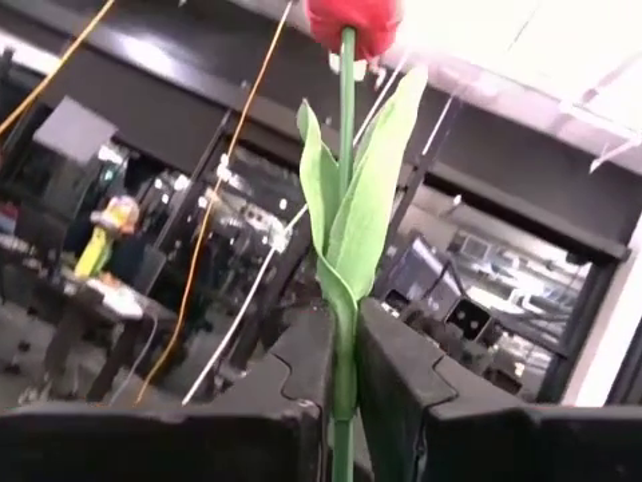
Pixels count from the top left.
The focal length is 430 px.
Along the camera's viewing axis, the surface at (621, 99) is 9 ft out.
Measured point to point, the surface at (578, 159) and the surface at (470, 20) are 5 ft apart.
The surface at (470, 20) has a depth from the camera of 9 ft.
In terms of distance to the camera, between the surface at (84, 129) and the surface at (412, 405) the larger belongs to the surface at (84, 129).
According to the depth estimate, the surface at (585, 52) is 8 ft from the camera.
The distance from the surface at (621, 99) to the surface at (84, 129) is 12 ft.
